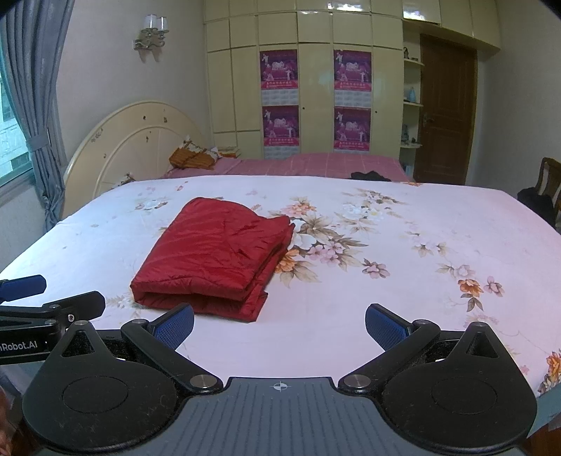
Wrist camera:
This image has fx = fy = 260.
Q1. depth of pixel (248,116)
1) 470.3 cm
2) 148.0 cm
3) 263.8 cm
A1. 3)

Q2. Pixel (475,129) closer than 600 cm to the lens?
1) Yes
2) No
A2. 1)

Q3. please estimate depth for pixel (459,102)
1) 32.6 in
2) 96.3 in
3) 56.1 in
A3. 2)

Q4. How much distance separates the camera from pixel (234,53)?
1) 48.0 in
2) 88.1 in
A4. 2)

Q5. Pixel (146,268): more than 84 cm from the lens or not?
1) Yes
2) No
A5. 2)

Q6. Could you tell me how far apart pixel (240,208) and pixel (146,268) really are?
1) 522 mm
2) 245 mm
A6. 2)

